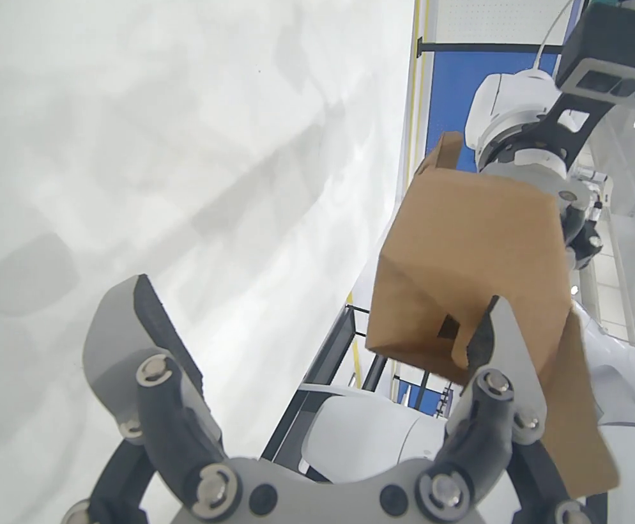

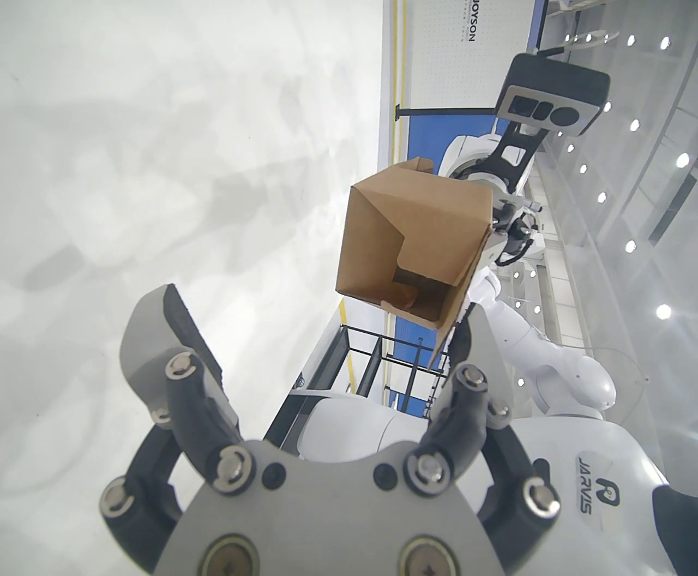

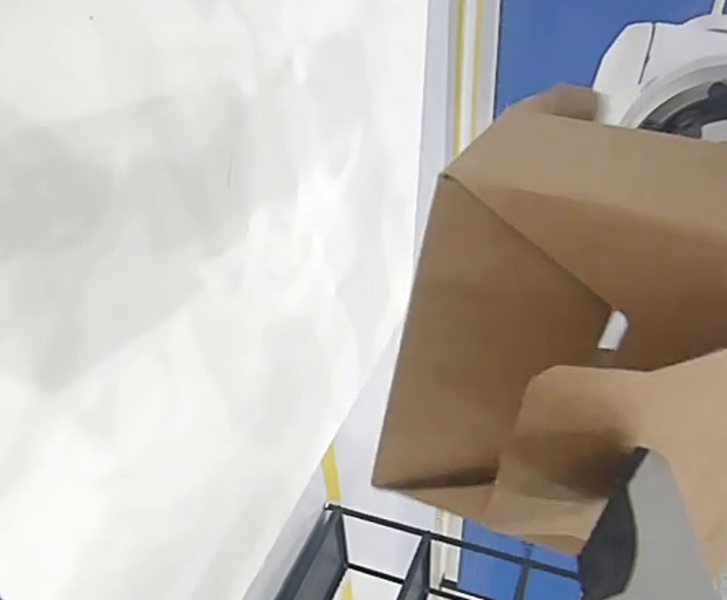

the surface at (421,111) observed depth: 25.6 inches
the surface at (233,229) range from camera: 14.0 inches
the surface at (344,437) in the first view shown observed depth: 21.0 inches
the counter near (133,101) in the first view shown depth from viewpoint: 5.8 inches
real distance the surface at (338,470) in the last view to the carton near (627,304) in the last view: 92.6 inches
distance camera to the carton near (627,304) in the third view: 5.0 inches
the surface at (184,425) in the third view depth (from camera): 13.2 inches
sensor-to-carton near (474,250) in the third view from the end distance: 5.2 inches
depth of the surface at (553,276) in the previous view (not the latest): 193.0 inches
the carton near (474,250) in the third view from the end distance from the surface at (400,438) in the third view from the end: 18.9 inches
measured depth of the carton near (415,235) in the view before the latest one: 5.9 inches
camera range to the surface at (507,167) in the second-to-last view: 9.9 inches
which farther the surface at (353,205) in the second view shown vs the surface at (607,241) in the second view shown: the surface at (607,241) in the second view shown
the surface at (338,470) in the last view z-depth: 94.1 inches
